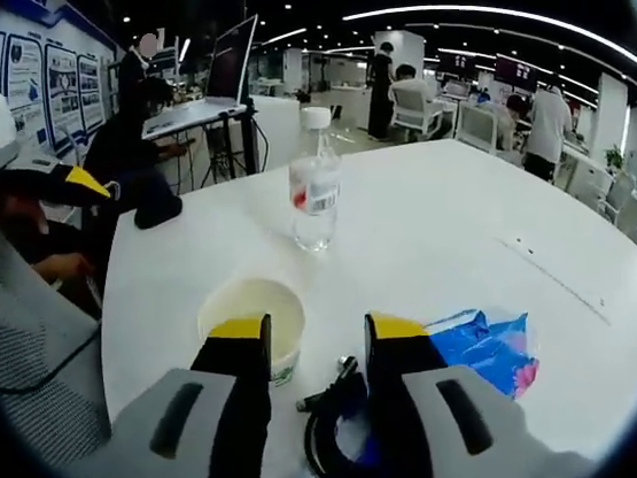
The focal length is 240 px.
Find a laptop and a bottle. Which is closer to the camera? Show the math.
Laptop: at (224, 90), depth ≈ 58.6 cm
Bottle: at (316, 167), depth ≈ 25.7 cm
Depths: 25.7 < 58.6
Answer: bottle
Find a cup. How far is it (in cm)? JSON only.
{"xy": [257, 295], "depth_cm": 15.7}
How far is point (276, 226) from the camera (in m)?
0.37
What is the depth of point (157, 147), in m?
1.28
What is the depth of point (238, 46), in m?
0.51
